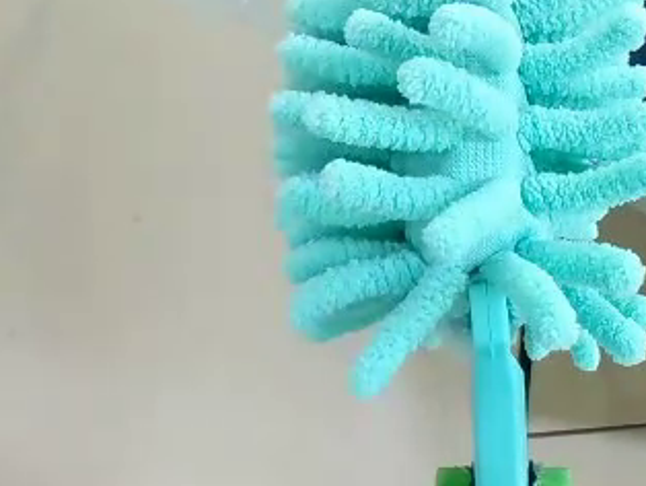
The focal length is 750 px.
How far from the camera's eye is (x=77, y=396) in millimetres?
381

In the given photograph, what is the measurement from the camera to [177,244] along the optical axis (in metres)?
0.425

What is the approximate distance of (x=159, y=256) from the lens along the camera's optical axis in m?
0.420

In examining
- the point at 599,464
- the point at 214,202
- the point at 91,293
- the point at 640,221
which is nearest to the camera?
the point at 91,293

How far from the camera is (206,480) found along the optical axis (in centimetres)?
39.9

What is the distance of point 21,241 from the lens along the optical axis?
0.387 meters

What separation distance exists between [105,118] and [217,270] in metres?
0.111

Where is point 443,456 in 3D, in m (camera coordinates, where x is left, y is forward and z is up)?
(-0.076, 0.466, -0.138)

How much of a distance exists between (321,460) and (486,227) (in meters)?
0.340

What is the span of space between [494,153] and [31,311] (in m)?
0.323

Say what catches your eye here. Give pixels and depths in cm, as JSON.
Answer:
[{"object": "teal fluffy duster", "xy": [465, 91], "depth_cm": 11.6}]

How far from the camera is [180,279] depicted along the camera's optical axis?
0.421 meters

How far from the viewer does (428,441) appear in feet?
1.526

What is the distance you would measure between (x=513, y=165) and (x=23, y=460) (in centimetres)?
32.7

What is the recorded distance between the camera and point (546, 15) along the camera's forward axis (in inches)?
5.07

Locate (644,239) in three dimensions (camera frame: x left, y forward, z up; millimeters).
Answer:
(-277, 605, 6)

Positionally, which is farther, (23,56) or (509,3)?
(23,56)

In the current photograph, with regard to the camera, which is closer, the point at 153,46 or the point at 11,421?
the point at 11,421
